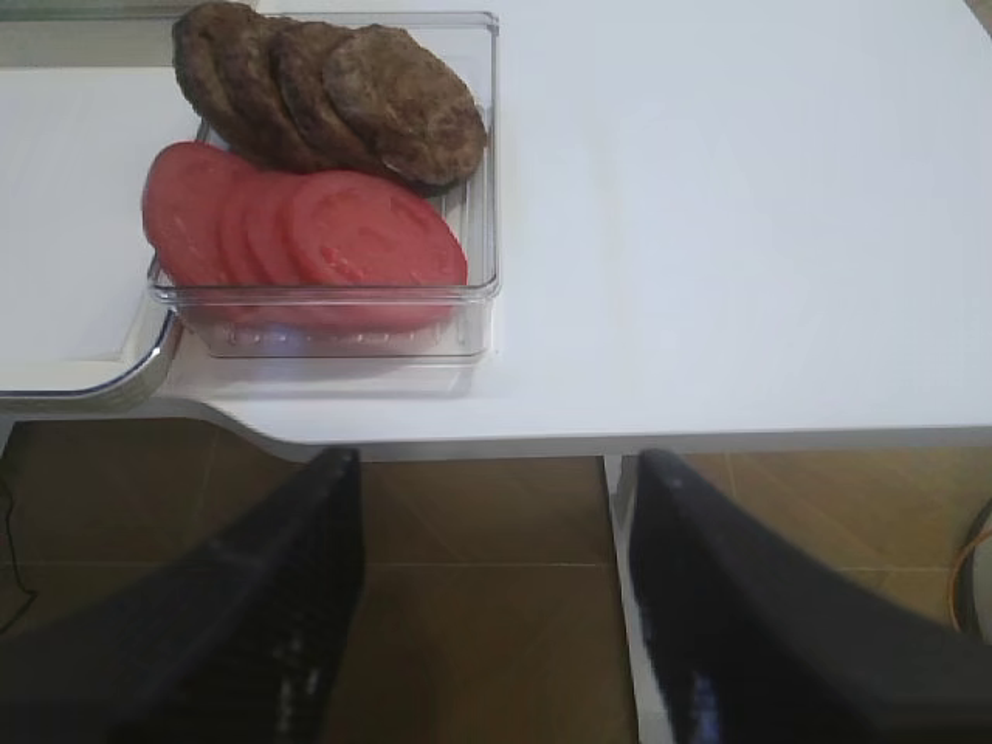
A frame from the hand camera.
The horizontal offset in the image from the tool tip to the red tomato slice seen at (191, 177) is 0.12 meters to the left.
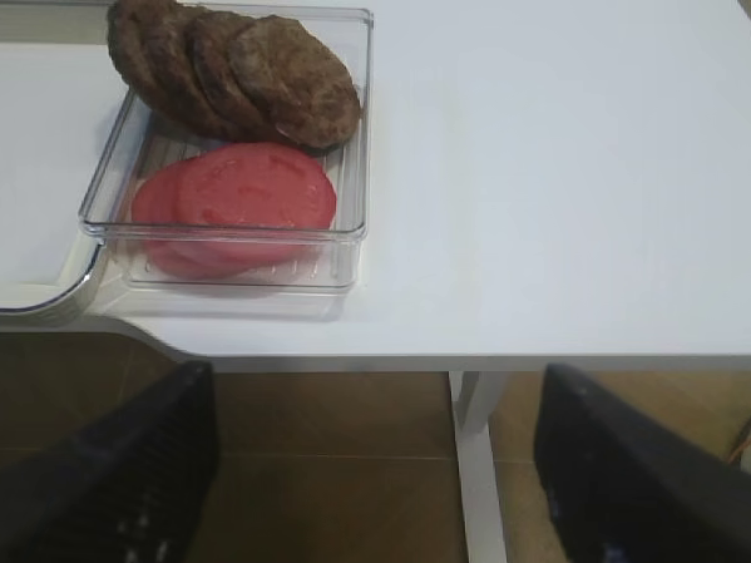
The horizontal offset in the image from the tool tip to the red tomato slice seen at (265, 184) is 0.06 meters to the left.
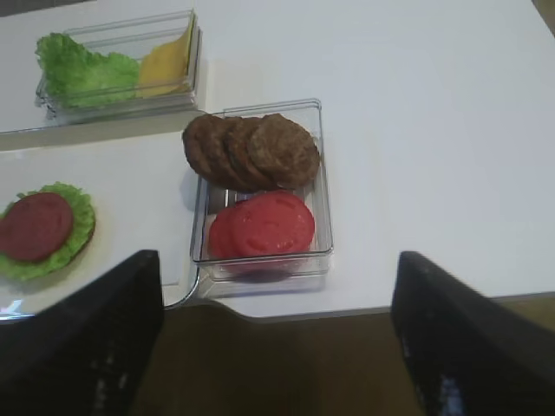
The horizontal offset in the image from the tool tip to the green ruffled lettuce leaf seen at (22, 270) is 0.26 meters to the left.
